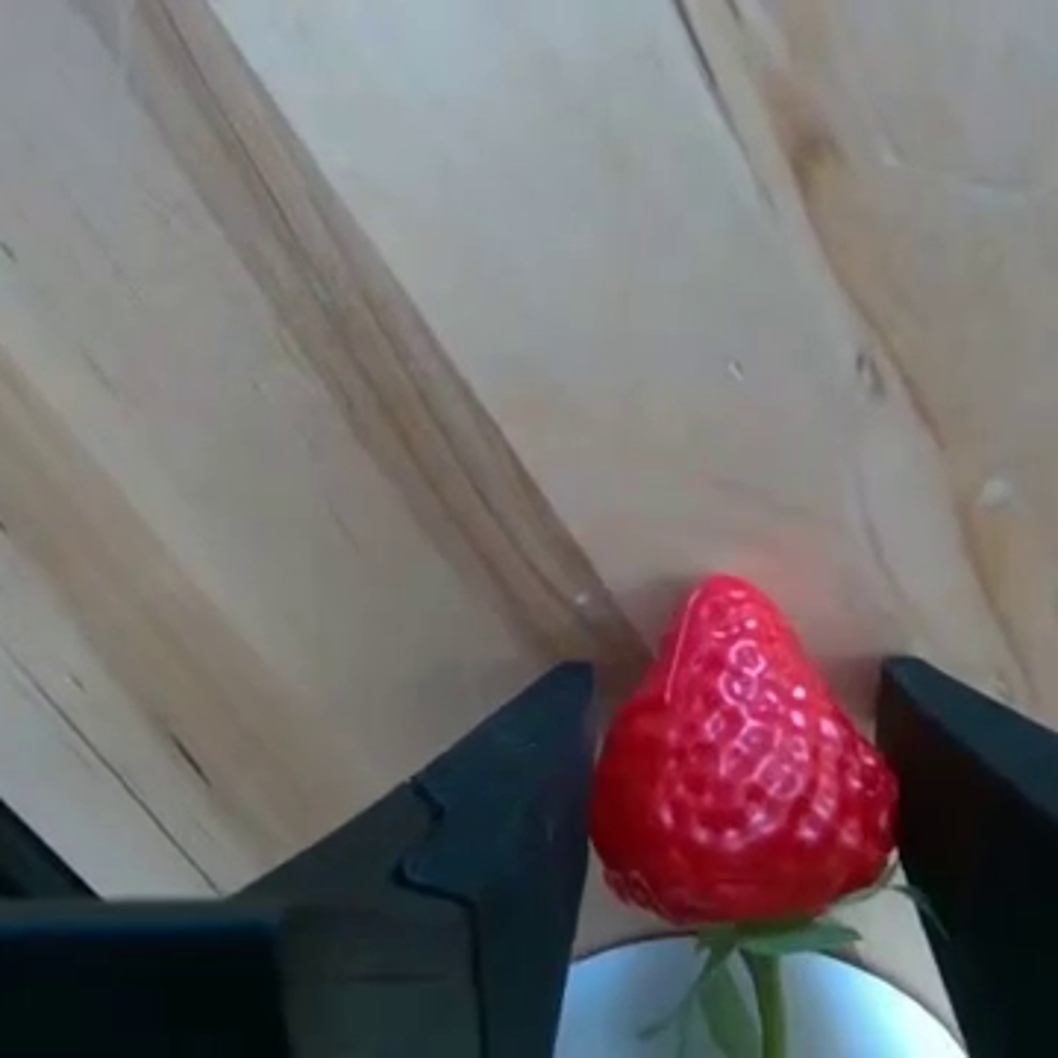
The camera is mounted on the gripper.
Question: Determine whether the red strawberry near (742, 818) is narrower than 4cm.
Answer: yes

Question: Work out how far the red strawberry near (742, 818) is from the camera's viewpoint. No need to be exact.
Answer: about 8cm

